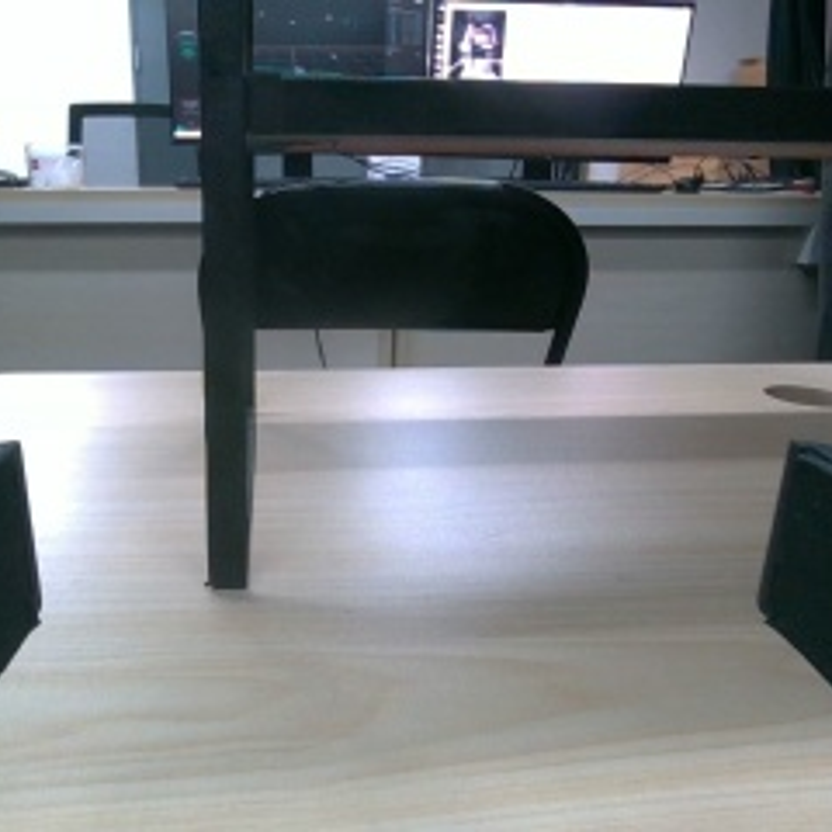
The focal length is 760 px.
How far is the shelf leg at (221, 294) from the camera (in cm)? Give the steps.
True span ≈ 1.8 cm
Endpoints: (199, 294), (254, 294)
Span in the image = 254 − 199 = 55 px
Distance from the camera = focal length × true span / span in the image = 760 × 1.8 / 55 = 24.9 cm
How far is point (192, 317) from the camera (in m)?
1.500
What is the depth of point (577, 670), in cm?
23.9
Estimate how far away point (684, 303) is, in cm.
158.3
